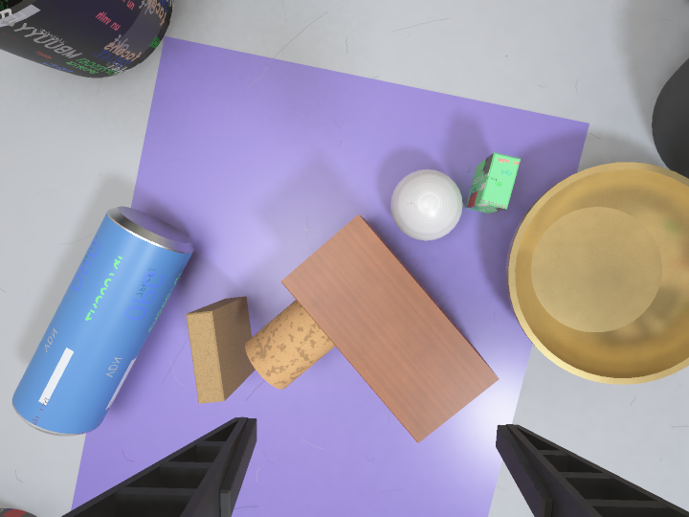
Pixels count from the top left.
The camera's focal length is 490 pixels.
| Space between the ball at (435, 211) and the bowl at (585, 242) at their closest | 3 cm |
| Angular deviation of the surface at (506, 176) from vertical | 90 degrees |
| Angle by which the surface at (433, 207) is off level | 10 degrees |
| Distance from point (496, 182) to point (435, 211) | 3 cm |
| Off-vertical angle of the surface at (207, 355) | 90 degrees |
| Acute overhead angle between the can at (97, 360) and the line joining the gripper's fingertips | 62 degrees |
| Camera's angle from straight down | 6 degrees |
